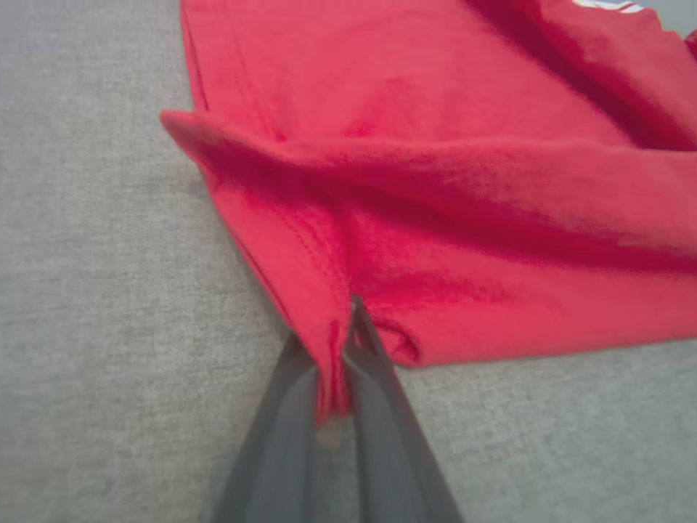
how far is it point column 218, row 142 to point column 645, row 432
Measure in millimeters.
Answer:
approx. 158 mm
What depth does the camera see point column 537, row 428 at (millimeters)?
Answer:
approx. 102 mm
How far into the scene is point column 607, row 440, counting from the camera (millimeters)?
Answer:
approx. 106 mm
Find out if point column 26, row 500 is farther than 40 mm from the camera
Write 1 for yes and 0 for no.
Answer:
1
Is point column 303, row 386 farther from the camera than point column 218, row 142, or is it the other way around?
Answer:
point column 218, row 142
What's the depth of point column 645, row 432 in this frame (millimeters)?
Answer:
approx. 110 mm
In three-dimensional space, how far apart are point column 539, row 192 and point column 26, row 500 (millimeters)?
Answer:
approx. 144 mm
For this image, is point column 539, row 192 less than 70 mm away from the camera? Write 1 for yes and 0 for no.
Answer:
0
